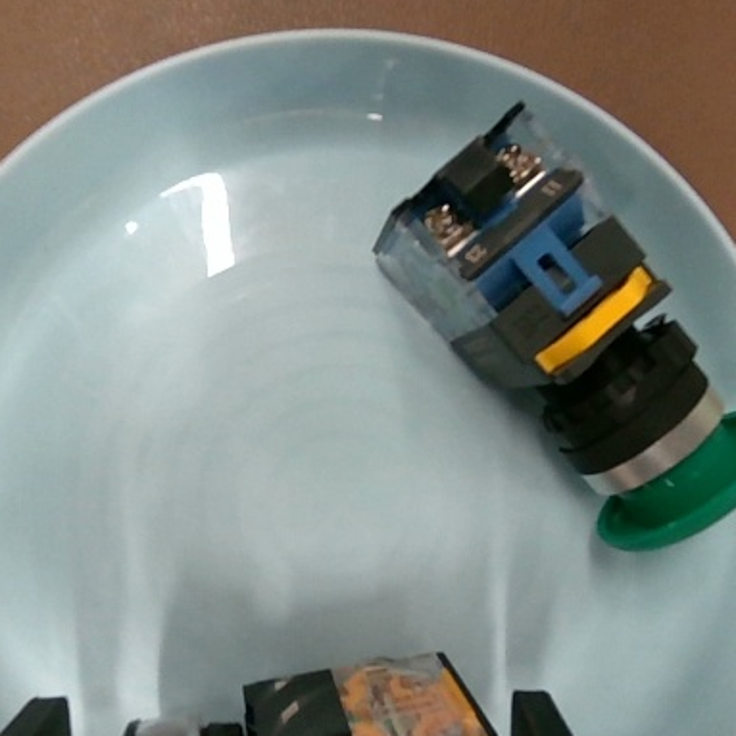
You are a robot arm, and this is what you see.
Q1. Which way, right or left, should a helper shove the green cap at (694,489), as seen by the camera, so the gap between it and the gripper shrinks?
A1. left

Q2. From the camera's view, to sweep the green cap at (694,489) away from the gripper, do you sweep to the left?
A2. no

